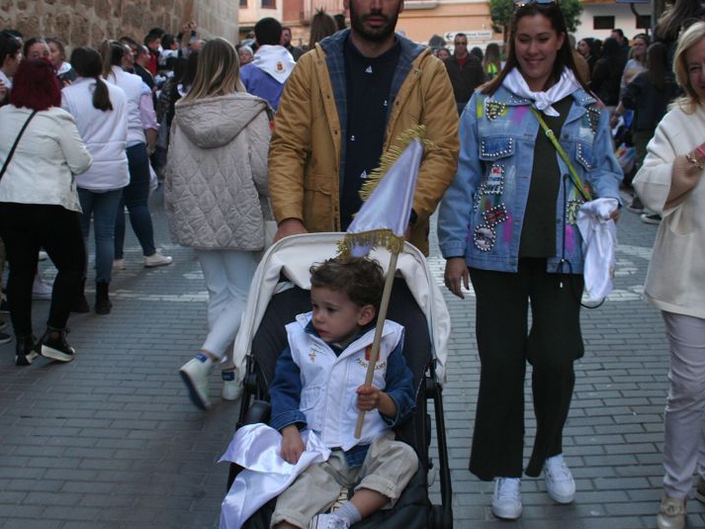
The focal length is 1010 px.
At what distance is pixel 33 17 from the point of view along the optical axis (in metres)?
11.8

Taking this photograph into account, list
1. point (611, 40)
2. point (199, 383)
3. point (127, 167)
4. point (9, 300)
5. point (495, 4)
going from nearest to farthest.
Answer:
point (199, 383)
point (9, 300)
point (127, 167)
point (611, 40)
point (495, 4)

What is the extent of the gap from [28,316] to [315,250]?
320cm

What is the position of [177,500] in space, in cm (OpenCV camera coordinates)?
(-76, 102, 436)

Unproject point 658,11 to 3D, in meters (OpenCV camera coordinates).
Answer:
(5.65, -4.68, 18.61)

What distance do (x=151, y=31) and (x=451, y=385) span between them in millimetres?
11271

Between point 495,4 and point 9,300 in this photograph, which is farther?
point 495,4

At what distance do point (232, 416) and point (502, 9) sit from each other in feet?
125

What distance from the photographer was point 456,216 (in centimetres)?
398

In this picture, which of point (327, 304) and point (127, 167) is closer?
point (327, 304)

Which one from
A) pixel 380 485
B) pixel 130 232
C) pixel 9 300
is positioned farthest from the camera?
pixel 130 232

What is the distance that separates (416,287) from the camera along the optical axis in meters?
3.65

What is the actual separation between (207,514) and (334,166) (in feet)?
5.07

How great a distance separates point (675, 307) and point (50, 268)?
6.60 m

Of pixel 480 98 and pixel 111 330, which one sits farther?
pixel 111 330

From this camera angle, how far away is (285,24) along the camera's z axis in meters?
44.5

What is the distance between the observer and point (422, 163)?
394 cm

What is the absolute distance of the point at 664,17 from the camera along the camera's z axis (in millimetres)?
10486

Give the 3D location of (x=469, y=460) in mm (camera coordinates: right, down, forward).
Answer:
(527, 885, 4573)

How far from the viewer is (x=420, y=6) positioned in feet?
143

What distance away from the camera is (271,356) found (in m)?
3.58

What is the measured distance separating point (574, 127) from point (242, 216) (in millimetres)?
2239

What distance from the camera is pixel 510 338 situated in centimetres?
406
